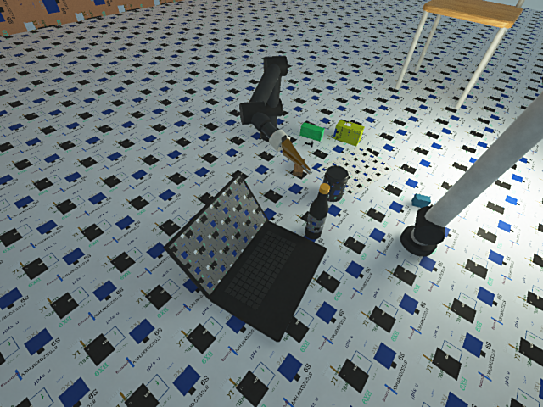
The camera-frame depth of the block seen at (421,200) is 43.1 in.
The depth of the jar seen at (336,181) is 40.8 in.
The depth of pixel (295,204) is 43.2 in.
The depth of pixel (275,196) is 44.3 in.
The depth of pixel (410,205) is 44.3 in.
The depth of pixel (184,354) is 28.5 in.
